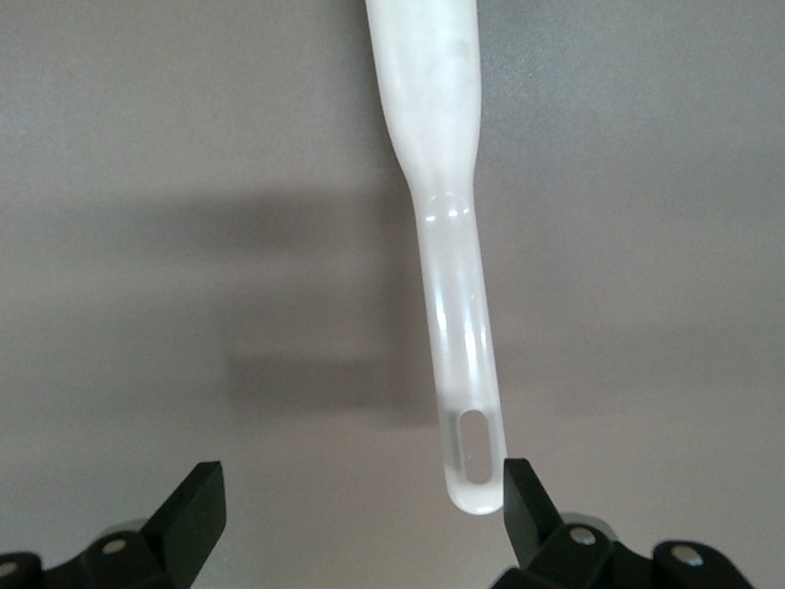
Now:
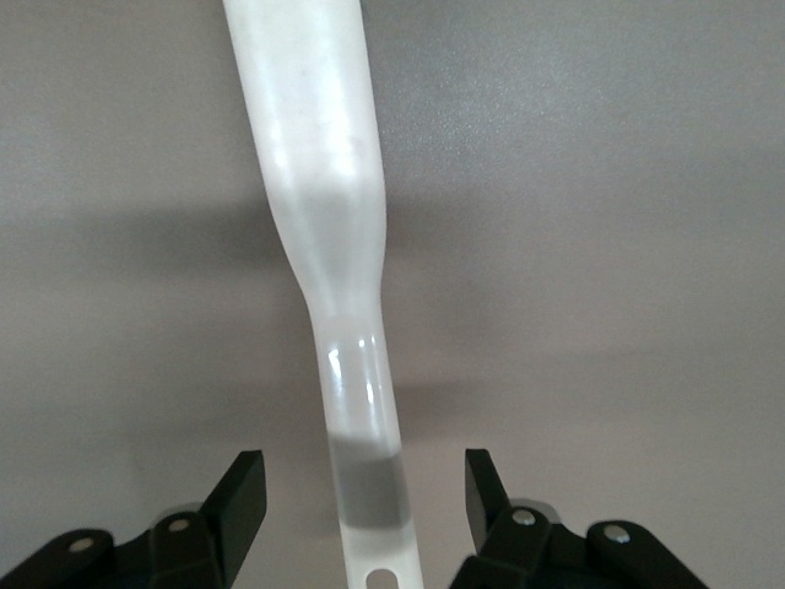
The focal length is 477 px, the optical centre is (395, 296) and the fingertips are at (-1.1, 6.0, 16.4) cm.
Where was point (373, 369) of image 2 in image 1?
[467, 248]
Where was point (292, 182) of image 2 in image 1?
[405, 79]
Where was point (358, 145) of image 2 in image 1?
[465, 47]
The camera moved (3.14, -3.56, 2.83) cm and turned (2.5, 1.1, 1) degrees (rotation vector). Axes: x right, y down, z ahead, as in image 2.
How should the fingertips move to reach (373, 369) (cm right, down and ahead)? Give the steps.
Same point in image 1: (467, 248)
Lens distortion: small
With the camera's turn undone = (467, 248) rotated by (-2.5, -1.1, -1) degrees = (457, 268)
Parallax in y = 268 - 369 = -101 px
Pixels from centre = 268 - 296 = -28 px
Depth = (focal length * move down - pixels from centre * move ahead) / parallax = (477 * (-3.56) - (-28) * 2.83) / (-101) = (-1698.12 - (-79.24)) / (-101) = -1618.88 / (-101) = 16.0 cm
Right of the camera = (x - centre x) * depth / focal length = (373 - 395) * 16.0 / 477 = -0.7 cm
Down from the camera = (y - centre y) * depth / focal length = (369 - 296) * 16.0 / 477 = 2.4 cm
From the fingertips = (right, down, depth) - fingertips = (-0.7, 2.4, 16.0) - (-1.1, 6.0, 16.4) = (0.4, -3.6, -0.4) cm
Would closing now pinch that exact spot? no
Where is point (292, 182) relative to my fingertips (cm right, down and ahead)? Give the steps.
Same point in image 1: (405, 79)
Lens distortion: small
With the camera's turn undone = (405, 79) rotated by (-2.5, -1.1, -1) degrees = (392, 104)
Parallax in x = 392 - 292 = 100 px
Pixels from centre = 392 - 395 = -3 px
Depth = (focal length * move right - pixels from centre * move ahead) / parallax = (477 * 3.14 - (-3) * 2.83) / 100 = (1497.78 - (-8.49)) / 100 = 1506.27 / 100 = 15.1 cm
Right of the camera = (x - centre x) * depth / focal length = (292 - 395) * 15.1 / 477 = -3.3 cm
Down from the camera = (y - centre y) * depth / focal length = (182 - 296) * 15.1 / 477 = -3.6 cm
From the fingertips = (right, down, depth) - fingertips = (-3.3, -3.6, 15.1) - (-1.1, 6.0, 16.4) = (-2.2, -9.6, -1.3) cm
Would closing now pinch that exact spot? no
